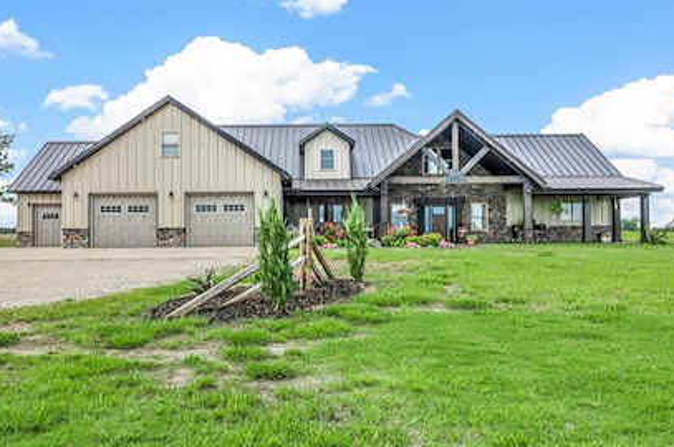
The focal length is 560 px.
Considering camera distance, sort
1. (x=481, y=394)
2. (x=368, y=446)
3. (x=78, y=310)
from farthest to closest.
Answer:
(x=78, y=310)
(x=481, y=394)
(x=368, y=446)

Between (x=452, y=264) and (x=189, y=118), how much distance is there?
1659 centimetres

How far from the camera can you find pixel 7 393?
404 centimetres

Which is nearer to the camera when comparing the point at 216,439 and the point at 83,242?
the point at 216,439

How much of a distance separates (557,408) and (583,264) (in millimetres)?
10603

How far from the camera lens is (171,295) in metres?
8.86

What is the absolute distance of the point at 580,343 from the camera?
563 centimetres

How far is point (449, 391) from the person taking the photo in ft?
13.6

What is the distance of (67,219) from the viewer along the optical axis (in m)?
25.3

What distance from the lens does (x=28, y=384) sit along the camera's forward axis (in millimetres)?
4208

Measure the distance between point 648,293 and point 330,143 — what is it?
20.9 meters

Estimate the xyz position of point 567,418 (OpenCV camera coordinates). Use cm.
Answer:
(148, 126, 368)

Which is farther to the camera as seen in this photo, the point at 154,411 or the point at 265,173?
the point at 265,173

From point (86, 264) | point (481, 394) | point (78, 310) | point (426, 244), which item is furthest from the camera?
point (426, 244)

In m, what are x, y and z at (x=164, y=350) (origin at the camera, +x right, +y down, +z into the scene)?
(-1.74, 1.27, 5.53)

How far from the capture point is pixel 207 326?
6627mm

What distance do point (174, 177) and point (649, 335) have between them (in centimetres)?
2240

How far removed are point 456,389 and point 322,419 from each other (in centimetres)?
112

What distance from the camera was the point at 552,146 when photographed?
3073 centimetres

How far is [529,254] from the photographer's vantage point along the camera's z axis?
16895 mm

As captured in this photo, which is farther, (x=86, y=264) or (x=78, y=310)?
(x=86, y=264)

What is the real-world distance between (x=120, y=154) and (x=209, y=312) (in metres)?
20.2

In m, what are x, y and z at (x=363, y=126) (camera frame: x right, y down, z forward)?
(1.51, -5.69, 32.56)
